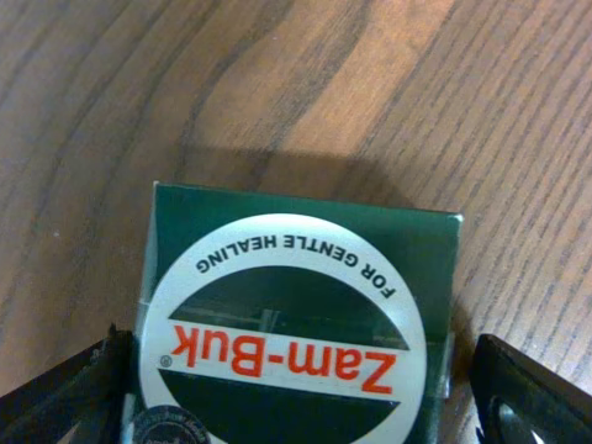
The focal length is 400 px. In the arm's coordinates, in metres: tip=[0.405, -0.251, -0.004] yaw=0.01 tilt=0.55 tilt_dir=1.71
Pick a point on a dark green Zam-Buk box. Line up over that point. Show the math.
Dark green Zam-Buk box: at (295, 338)
Going straight down, the gripper lands at: (302, 367)
Gap right in the picture ≈ 0.001 m
Gap up in the picture ≈ 0.009 m
Picture right, in the arm's axes = (cos(yaw), sin(yaw)) = (cos(0.01), sin(0.01)) = (1.000, 0.010)
Picture up, in the arm's axes = (-sin(yaw), cos(yaw)) = (-0.010, 1.000)
Move = gap right × picture right + gap up × picture up = 0.001 × (1.000, 0.010) + 0.009 × (-0.010, 1.000) = (0.001, 0.009) m
New position = tip + move = (0.405, -0.251) + (0.001, 0.009) = (0.406, -0.242) m
Length of the move = √(0.001² + 0.009²) = 0.009 m
Lined up before the move (within 0.02 m)? 0.009 < 0.02, so yes
